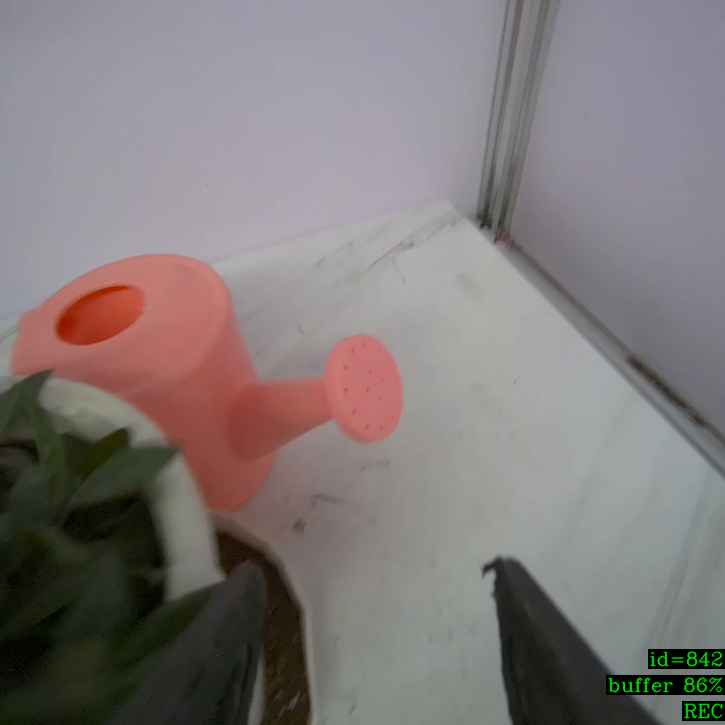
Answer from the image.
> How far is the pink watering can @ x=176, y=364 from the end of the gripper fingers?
121 mm
